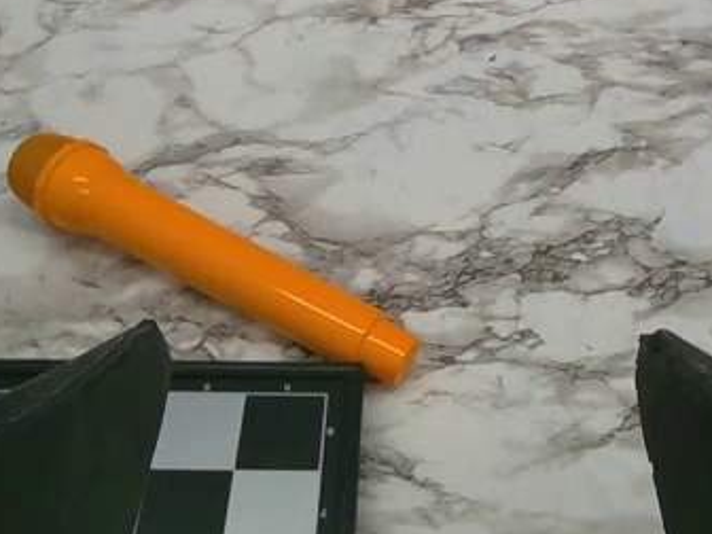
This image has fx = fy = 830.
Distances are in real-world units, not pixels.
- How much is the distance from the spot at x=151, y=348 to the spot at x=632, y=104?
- 16.4 in
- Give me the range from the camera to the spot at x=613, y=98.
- 19.5 in
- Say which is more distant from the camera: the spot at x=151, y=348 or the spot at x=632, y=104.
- The spot at x=632, y=104
